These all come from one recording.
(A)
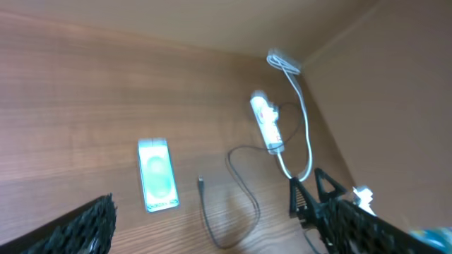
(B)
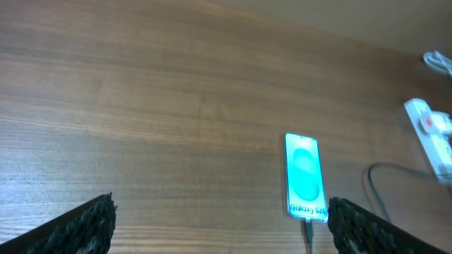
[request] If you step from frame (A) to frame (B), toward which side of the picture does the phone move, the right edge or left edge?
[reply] right edge
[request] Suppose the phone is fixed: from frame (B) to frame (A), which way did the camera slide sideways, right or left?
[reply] right
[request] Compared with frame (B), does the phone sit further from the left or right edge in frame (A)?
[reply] right
